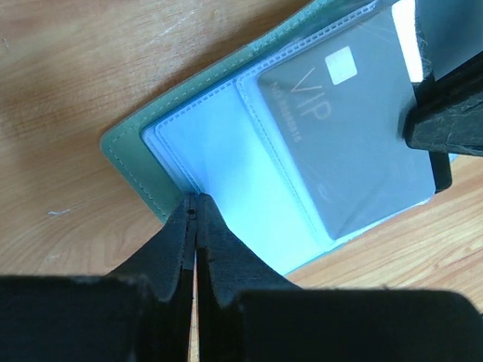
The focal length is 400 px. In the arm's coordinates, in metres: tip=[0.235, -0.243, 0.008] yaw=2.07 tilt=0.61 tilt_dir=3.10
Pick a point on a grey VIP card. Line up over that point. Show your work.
Grey VIP card: pixel (338, 89)
Going straight down, the gripper lands at: (191, 195)
Error right in the picture: about 0.046 m
Error up in the picture: about 0.042 m
Picture right, in the arm's axes = (cos(yaw), sin(yaw)) = (cos(2.07), sin(2.07)) = (-0.479, 0.878)
Picture up, in the arm's axes = (-sin(yaw), cos(yaw)) = (-0.878, -0.479)
Move = error right * picture right + error up * picture up = 0.046 * (-0.479, 0.878) + 0.042 * (-0.878, -0.479) = (-0.059, 0.020) m
Goal = tip + move = (0.235, -0.243) + (-0.059, 0.020) = (0.176, -0.223) m
Distance to move = sqrt((-0.059)^2 + 0.020^2) = 0.062 m
Already lined up (within 0.02 m)? 0.062 >= 0.02, so no
